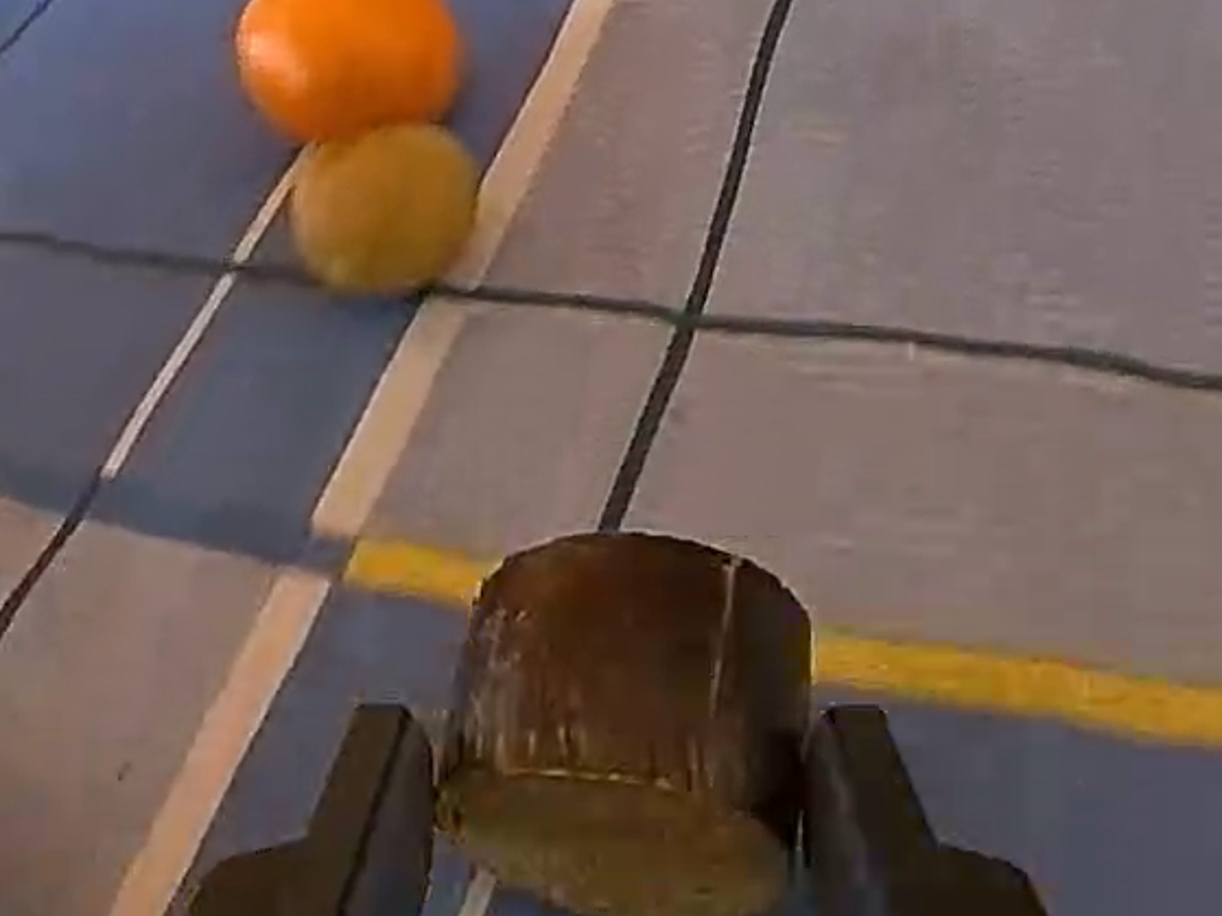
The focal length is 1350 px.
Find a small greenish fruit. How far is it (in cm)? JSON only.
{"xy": [385, 208], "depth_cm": 18.8}
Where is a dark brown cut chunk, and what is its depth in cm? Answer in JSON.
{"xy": [628, 737], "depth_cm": 11.2}
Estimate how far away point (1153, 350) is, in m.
0.166
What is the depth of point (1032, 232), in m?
0.184
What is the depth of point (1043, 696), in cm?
14.1
